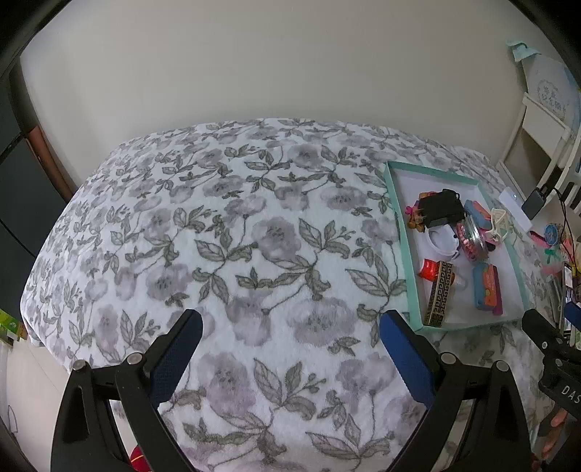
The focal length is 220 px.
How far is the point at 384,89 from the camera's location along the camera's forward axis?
1.342ft

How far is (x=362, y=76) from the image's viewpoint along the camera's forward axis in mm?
396

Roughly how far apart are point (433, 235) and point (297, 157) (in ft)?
0.925

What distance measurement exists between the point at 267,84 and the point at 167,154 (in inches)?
12.30

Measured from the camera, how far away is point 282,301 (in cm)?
25.3

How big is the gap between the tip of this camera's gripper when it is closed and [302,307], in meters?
0.122

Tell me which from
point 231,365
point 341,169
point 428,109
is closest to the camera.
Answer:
point 231,365

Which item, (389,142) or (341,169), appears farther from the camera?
(389,142)

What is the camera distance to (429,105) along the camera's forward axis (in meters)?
0.403

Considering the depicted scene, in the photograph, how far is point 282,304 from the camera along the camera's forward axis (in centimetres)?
25.1

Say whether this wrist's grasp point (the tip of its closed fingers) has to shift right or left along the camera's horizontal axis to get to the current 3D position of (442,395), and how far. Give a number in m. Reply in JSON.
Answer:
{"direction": "right", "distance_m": 0.048}

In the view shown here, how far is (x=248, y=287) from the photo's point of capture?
10.44 inches

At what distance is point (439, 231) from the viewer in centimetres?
27.6

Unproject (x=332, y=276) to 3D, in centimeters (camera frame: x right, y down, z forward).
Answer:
(5.2, 3.3, 26.7)

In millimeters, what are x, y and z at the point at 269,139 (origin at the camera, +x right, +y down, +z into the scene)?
(-44, -247, 456)

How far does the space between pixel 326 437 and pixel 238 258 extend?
241mm

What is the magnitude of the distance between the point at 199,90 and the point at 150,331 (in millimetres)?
610

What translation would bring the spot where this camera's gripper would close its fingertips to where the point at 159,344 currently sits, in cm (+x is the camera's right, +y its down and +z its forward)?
(-5.4, 0.5, -5.5)

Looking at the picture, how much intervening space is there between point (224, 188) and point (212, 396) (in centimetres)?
31.9

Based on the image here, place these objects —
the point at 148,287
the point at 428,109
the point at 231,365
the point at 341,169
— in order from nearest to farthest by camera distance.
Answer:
1. the point at 231,365
2. the point at 148,287
3. the point at 341,169
4. the point at 428,109

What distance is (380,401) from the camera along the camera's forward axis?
7.09 inches

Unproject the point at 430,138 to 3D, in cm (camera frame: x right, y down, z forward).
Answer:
(38.2, -29.9, 46.0)

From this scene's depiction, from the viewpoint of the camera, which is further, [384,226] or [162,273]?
[384,226]

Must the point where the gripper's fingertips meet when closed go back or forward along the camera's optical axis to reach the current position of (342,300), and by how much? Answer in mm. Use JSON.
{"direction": "forward", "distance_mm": 119}

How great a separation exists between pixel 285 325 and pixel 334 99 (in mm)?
526

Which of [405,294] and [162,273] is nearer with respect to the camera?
[405,294]

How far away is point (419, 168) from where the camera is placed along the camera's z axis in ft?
1.130
